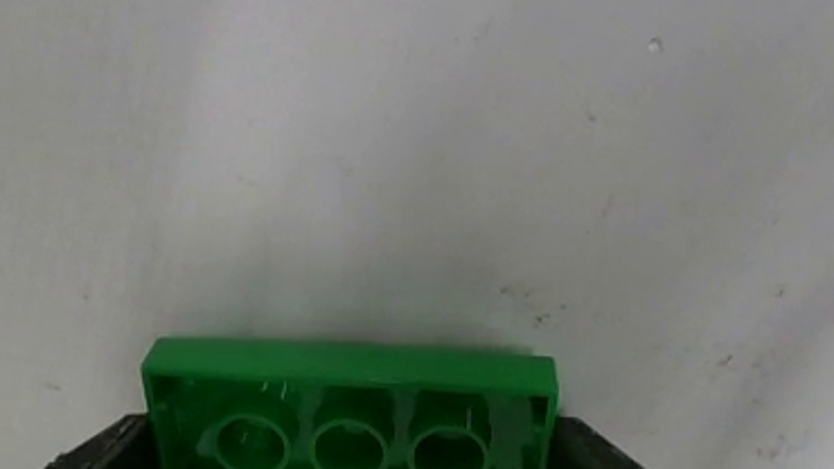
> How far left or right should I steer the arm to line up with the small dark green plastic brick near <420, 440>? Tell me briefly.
1.2 centimetres to the right.
